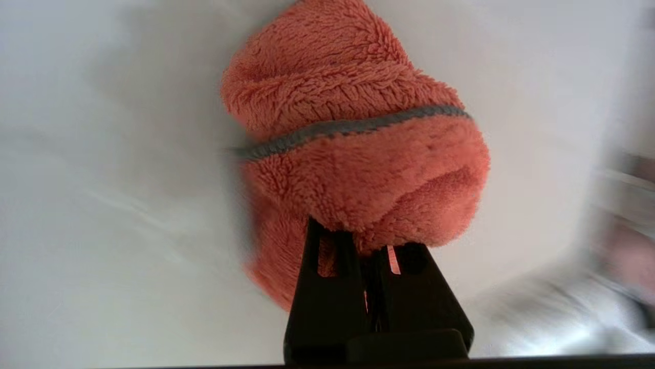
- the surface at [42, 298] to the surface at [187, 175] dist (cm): 7.5
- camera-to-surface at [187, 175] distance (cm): 13.3
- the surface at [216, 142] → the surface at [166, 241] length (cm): 4.9
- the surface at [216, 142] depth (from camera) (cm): 13.2
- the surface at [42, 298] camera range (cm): 13.0
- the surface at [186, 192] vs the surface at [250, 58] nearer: surface at [250, 58]
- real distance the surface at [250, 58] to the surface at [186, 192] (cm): 6.1
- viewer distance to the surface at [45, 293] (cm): 13.0
